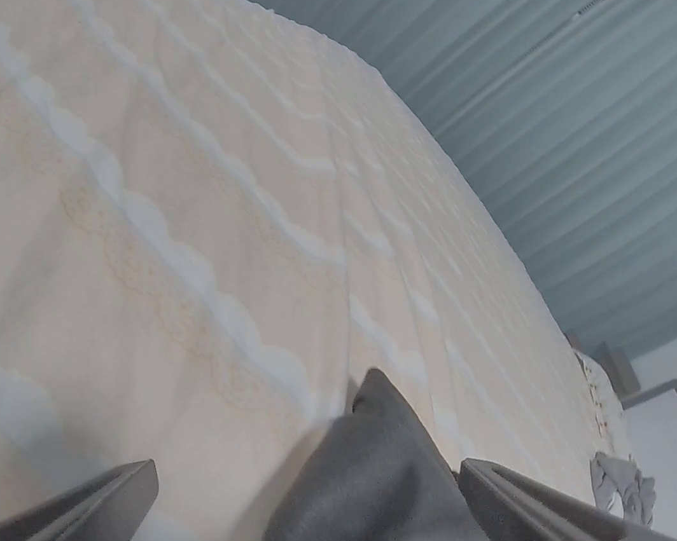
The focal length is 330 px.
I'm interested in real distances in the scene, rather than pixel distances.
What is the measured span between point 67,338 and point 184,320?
0.039m

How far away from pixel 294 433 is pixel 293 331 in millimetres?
43

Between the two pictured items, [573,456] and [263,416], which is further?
[573,456]

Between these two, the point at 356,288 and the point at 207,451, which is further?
the point at 356,288

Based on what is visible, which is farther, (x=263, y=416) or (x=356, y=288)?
(x=356, y=288)

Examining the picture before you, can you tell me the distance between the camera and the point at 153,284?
102 millimetres

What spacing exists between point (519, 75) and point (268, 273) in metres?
1.625

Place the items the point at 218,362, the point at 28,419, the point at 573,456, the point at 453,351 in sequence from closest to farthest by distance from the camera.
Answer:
1. the point at 28,419
2. the point at 218,362
3. the point at 453,351
4. the point at 573,456

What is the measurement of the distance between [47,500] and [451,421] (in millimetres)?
218

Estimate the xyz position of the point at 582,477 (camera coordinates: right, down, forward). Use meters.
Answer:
(0.479, 0.376, 0.479)

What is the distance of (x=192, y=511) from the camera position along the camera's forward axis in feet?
0.237

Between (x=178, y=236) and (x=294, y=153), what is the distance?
13.3 cm

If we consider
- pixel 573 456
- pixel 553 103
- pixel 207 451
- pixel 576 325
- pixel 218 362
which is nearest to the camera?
pixel 207 451

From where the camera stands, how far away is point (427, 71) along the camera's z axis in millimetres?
1370

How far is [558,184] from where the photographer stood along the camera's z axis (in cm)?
138.5

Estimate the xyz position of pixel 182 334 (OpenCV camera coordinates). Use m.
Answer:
(-0.052, 0.021, 0.101)

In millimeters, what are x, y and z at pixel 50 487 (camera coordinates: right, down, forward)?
(-68, 50, 50)

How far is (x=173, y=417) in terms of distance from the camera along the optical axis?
8.4 centimetres

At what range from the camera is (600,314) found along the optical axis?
61.30 inches

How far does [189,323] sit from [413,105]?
1.611m

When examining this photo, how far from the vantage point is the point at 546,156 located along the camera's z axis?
1.355 meters

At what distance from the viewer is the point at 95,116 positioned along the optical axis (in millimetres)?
116

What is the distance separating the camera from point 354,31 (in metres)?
1.378
